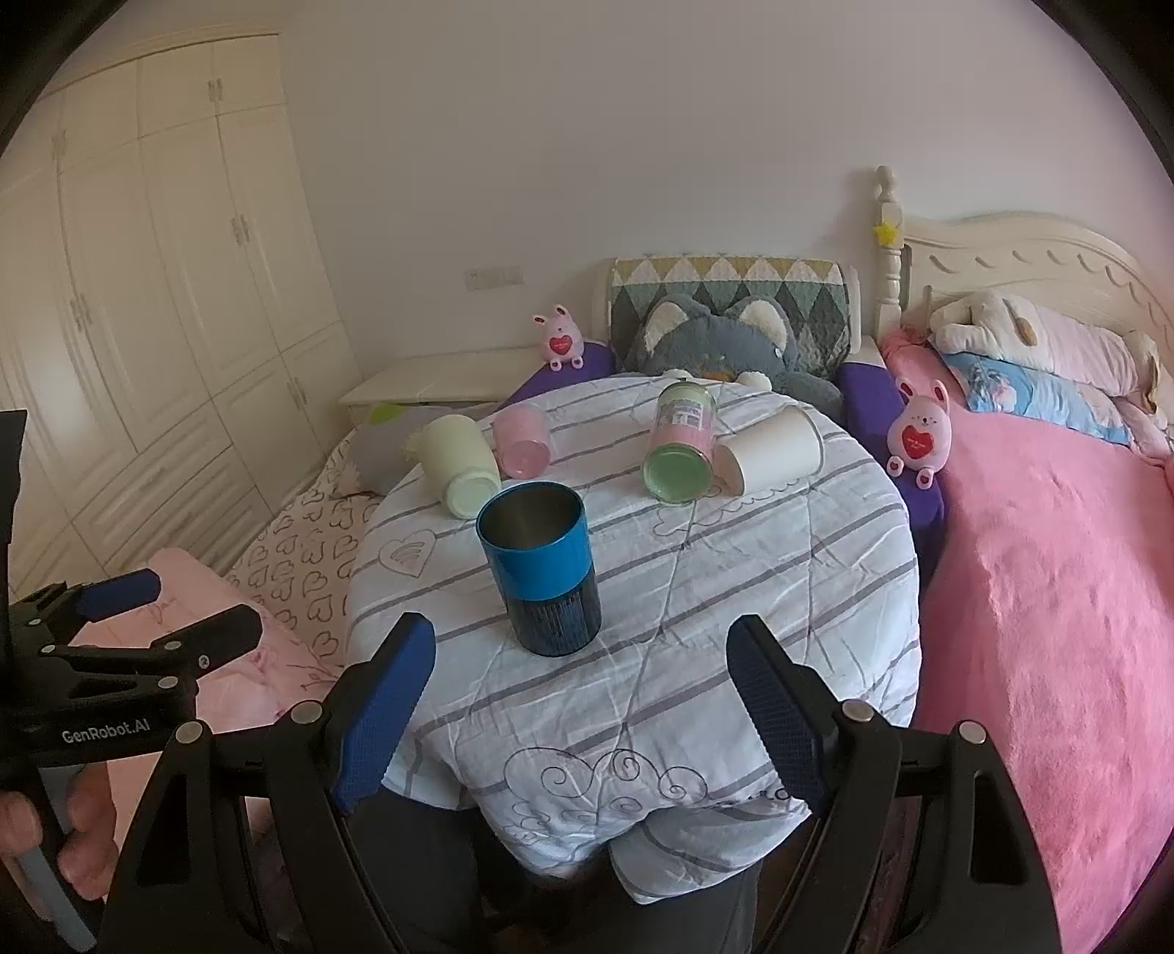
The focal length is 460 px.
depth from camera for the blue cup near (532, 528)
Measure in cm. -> roughly 30.2 cm
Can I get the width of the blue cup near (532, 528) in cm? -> roughly 6.0 cm
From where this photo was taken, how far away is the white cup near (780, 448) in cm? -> roughly 38.4 cm
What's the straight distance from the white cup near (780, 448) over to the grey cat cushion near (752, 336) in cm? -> roughly 72.2 cm
